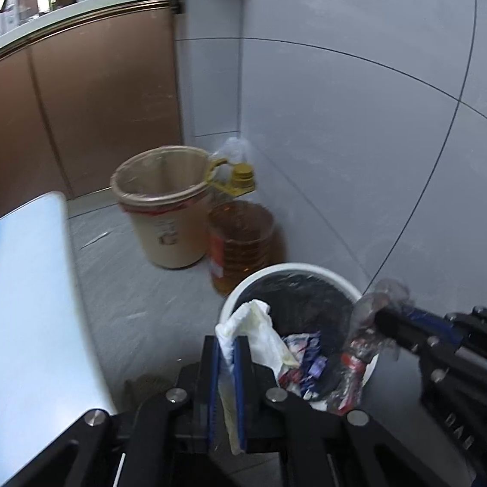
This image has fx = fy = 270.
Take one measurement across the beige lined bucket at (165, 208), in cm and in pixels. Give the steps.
Real size ≈ 21.4 cm
Opposite edges: (120, 208), (210, 206)
Size in pixels = √((210 − 120)² + (208 − 206)²) = 90 px
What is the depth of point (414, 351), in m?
0.117
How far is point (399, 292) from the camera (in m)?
0.145
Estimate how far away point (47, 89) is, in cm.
52.3
